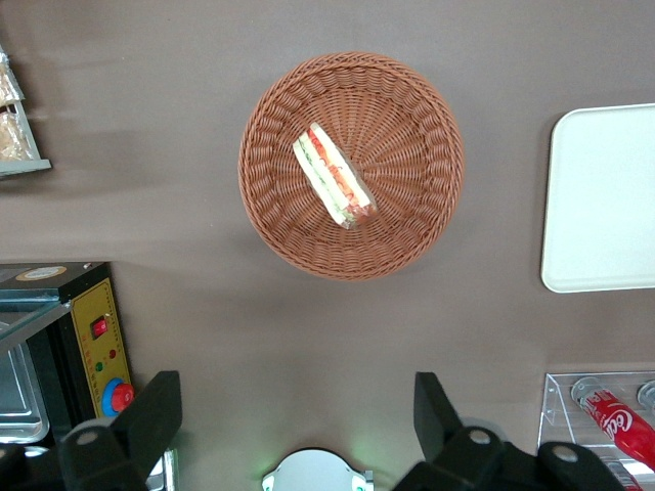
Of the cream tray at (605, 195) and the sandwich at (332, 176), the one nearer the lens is the sandwich.
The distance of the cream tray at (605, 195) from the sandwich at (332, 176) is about 15.8 inches.
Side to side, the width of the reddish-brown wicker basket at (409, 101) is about 11.4 inches.
